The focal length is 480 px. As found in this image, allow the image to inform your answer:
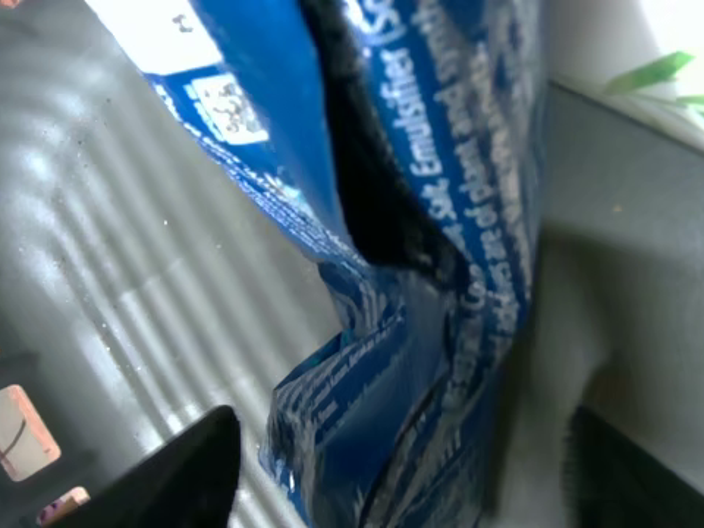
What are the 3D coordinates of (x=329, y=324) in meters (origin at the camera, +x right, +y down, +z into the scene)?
(-0.005, 0.015, 0.120)

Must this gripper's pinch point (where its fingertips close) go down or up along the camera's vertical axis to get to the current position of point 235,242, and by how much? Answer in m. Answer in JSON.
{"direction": "up", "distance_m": 0.039}

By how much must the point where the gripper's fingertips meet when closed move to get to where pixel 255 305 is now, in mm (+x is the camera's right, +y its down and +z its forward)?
(-33, -23, 34)

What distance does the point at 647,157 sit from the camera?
8.1 cm

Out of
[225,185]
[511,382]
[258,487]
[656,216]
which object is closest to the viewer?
[656,216]

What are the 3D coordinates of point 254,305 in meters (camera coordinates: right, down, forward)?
(-0.025, 0.011, 0.129)

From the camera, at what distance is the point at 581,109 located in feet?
0.278

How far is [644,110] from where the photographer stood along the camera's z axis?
0.262 feet

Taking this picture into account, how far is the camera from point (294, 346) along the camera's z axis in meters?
0.127

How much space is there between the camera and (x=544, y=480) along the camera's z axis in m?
0.105

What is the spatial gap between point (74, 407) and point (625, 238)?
16.2cm

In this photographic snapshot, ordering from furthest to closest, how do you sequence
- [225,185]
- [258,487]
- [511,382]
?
[258,487]
[225,185]
[511,382]

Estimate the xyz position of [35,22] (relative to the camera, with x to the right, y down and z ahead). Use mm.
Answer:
(-73, -56, 117)

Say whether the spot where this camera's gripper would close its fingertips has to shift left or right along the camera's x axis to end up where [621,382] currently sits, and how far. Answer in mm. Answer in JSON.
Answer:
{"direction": "right", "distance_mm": 47}

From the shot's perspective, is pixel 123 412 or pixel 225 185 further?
pixel 123 412

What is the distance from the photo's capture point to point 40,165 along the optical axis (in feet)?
0.478

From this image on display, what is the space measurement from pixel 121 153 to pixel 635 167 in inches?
5.00

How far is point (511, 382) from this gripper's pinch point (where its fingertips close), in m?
0.029

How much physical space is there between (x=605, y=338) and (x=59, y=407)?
156 mm

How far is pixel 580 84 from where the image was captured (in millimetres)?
83

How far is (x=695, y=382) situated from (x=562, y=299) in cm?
2.9

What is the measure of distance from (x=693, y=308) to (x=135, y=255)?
0.140 m

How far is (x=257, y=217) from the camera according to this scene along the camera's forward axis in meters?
0.122

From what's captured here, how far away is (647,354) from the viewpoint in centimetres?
8.9

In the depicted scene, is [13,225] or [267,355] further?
[13,225]

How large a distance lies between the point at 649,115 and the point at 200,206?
0.105 m

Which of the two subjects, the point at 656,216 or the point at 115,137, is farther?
the point at 115,137
